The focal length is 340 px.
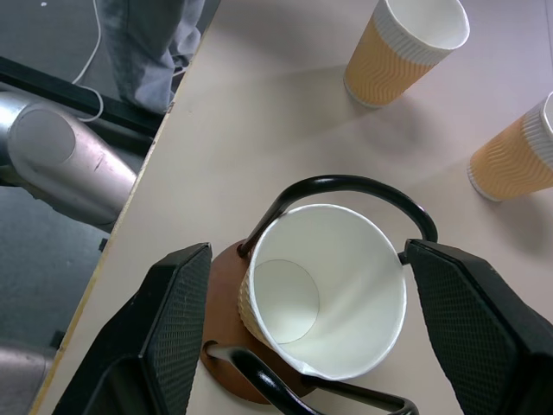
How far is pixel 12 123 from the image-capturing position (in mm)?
313

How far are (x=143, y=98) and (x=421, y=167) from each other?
0.738 metres

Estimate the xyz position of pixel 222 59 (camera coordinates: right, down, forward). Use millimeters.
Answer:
(-43, -130, 294)

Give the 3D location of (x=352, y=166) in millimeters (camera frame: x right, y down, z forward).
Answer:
(71, -37, 299)

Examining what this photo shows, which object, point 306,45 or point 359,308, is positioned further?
point 306,45

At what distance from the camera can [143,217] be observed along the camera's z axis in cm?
23.1

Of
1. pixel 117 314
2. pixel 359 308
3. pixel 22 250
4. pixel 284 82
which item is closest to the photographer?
pixel 117 314

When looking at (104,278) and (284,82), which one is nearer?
(104,278)

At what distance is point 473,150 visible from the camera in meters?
0.349

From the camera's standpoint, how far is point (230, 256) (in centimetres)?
23.1

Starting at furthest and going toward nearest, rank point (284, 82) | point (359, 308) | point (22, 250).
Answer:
point (22, 250)
point (284, 82)
point (359, 308)

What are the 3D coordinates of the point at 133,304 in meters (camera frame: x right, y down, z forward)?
(-0.028, 0.019, 0.068)

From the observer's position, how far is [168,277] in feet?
0.244

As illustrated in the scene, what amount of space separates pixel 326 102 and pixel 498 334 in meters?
0.279

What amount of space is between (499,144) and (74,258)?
902 millimetres

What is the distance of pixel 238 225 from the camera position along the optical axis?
249 millimetres

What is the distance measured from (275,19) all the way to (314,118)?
113 millimetres

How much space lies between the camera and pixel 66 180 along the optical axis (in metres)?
0.360

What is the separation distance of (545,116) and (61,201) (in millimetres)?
465

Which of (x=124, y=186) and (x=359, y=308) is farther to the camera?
(x=124, y=186)

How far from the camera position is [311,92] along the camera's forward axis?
31.3cm

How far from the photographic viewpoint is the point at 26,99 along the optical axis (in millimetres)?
333
